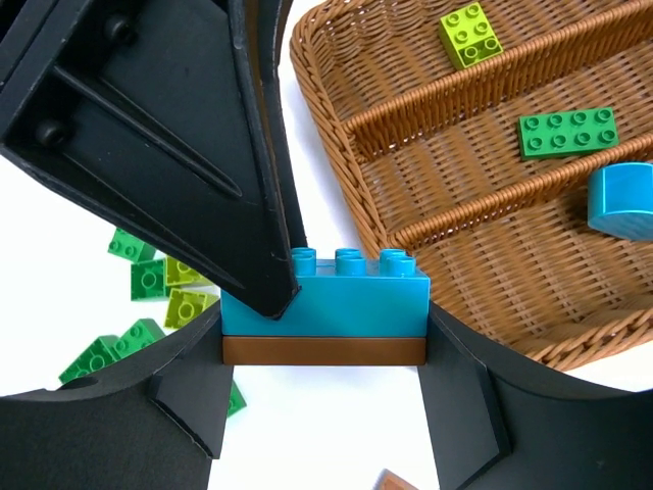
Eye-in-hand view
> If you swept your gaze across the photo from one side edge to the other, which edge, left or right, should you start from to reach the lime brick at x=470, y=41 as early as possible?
right
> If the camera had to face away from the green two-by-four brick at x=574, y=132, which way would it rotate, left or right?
left
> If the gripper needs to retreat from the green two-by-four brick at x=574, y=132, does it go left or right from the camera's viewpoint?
left
